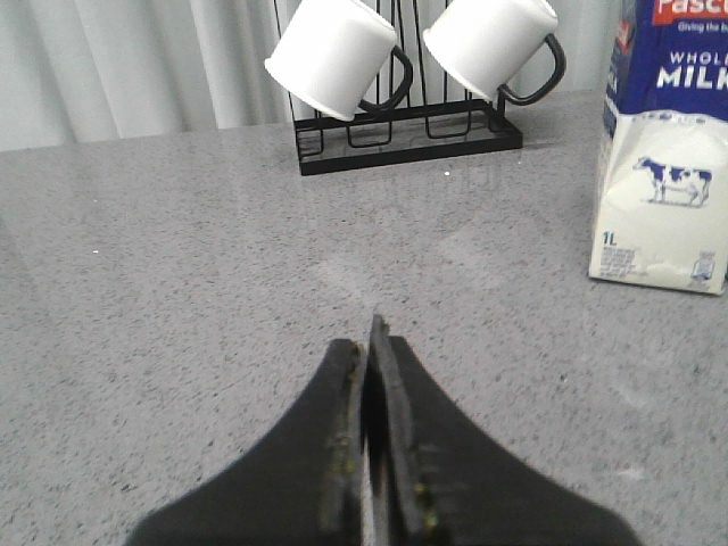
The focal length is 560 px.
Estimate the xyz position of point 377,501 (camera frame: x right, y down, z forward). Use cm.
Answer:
(0.2, 4.5, 10.1)

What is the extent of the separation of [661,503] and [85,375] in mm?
304

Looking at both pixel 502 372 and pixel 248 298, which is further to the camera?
pixel 248 298

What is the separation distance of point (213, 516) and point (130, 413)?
0.901 feet

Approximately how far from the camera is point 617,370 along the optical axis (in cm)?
29.9

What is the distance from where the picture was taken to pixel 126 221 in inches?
19.78

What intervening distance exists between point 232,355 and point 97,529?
0.114m

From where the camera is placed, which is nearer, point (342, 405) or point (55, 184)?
point (342, 405)

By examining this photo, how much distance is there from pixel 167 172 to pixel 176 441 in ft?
1.241

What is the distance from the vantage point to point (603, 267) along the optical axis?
360 millimetres

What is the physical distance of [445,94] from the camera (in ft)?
2.125

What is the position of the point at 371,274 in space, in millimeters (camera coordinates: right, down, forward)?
(5, 19, 398)

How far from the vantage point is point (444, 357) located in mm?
318

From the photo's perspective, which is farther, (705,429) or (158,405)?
(158,405)

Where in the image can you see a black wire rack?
(404, 131)

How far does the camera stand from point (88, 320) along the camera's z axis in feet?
1.240

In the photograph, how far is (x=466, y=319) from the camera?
0.346m

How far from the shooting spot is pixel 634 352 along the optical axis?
31.0cm
